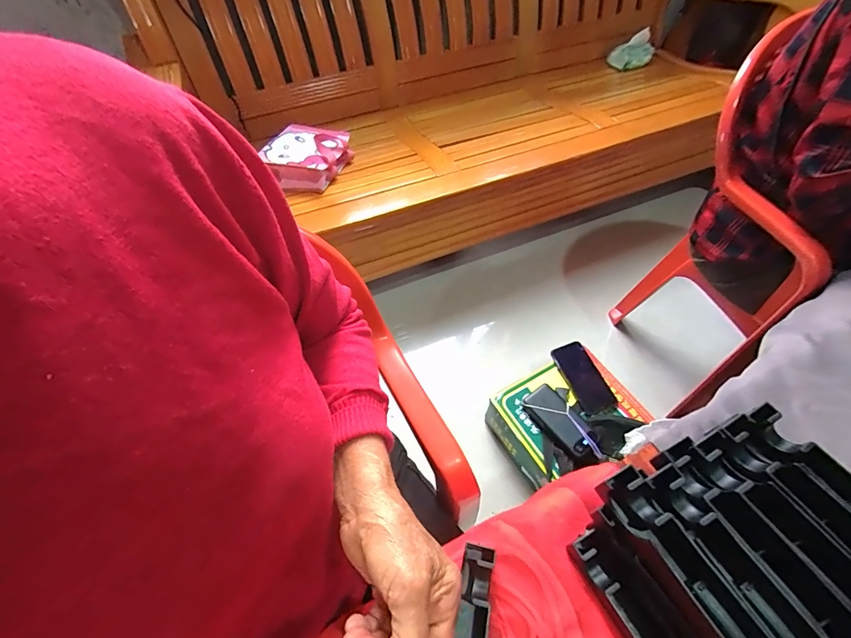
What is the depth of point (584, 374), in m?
0.844
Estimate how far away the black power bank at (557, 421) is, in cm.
77.0
